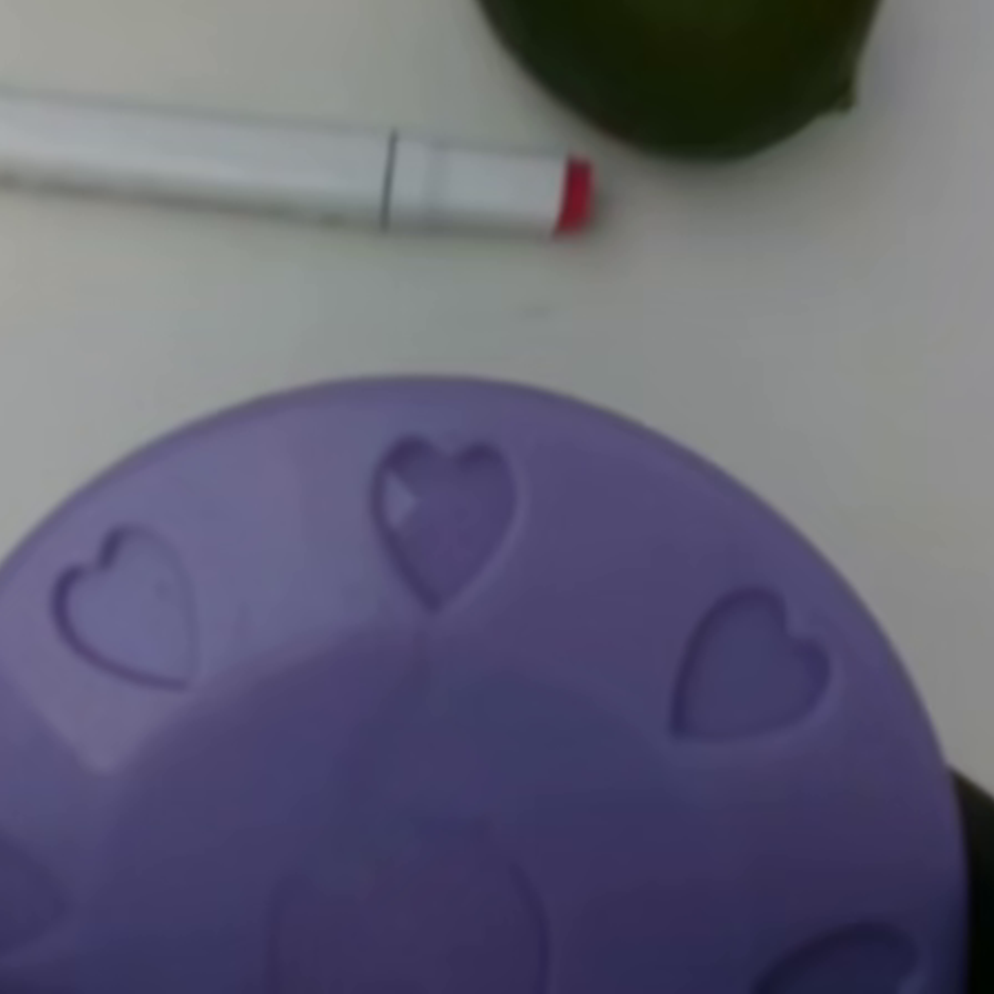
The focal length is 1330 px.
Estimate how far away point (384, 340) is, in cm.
25.6
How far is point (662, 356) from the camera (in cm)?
25.6
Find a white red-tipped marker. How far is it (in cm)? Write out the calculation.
Position in the image: (163, 151)
Endpoints: (168, 201), (178, 113)
Apparent span = sqrt((178 - 168)^2 + (201 - 113)^2) = 89 px
Physical span: about 1.6 cm
Depth = focal length * physical span / apparent span = 1330 * 1.6 / 89 = 23.9 cm
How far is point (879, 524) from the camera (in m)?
0.255
